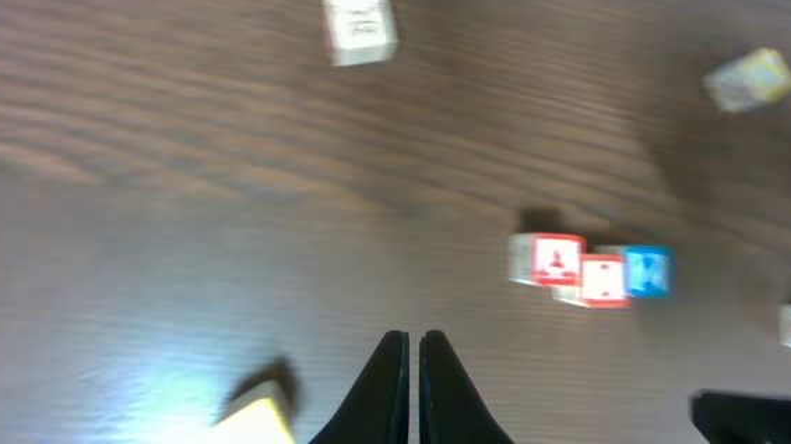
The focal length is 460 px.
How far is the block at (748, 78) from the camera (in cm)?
32.2
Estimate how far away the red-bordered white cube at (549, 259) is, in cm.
27.3
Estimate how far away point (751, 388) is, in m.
0.319
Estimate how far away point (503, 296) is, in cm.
28.6
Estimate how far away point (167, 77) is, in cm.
25.5
